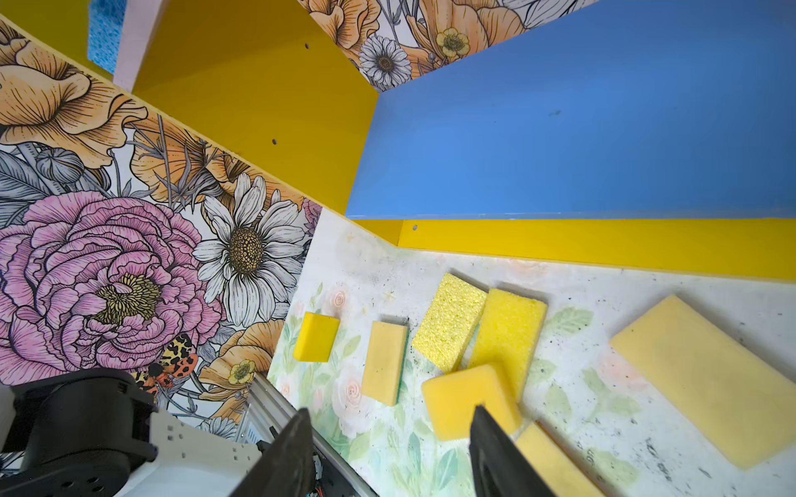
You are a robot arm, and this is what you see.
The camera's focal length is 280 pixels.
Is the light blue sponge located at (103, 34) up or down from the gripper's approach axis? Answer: up
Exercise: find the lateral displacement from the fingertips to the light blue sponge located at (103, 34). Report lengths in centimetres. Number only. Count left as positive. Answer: +20.1
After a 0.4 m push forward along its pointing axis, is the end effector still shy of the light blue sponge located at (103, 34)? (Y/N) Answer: N
